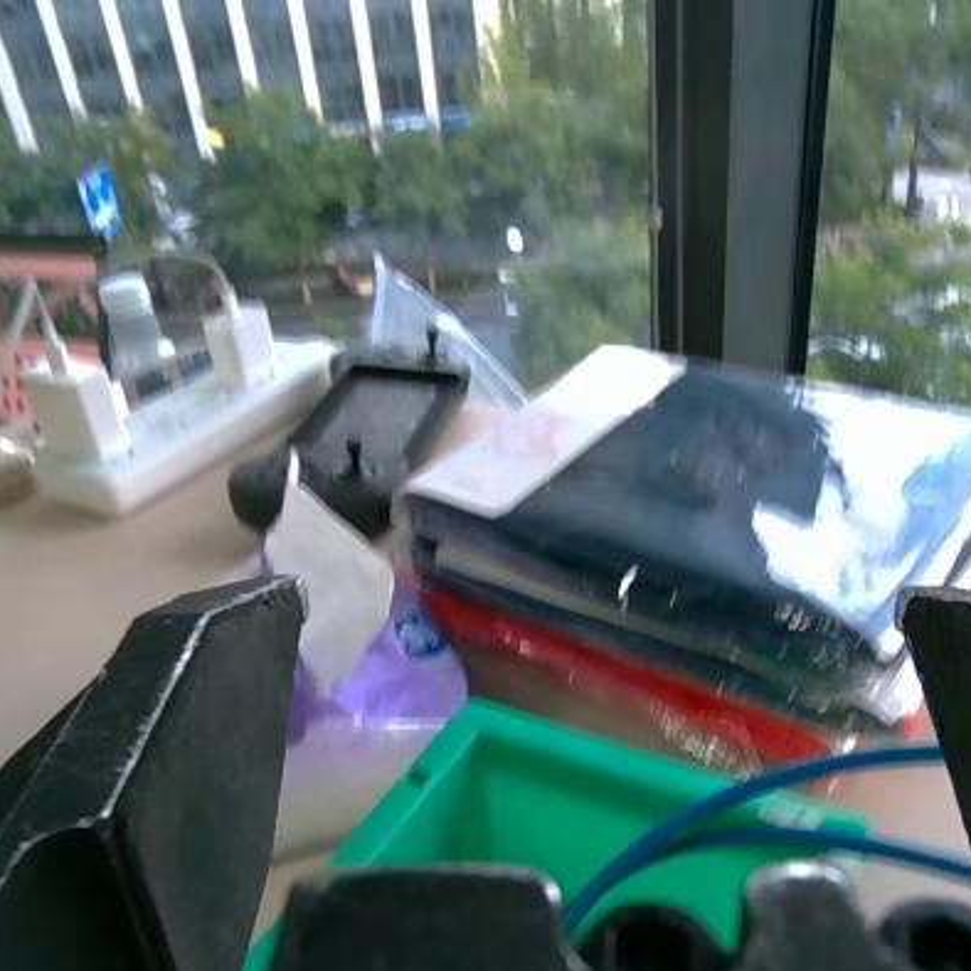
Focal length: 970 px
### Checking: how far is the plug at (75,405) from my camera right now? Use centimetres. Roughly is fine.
Estimated at 62 centimetres.

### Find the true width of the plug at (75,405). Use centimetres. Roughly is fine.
Somewhere near 6 centimetres.

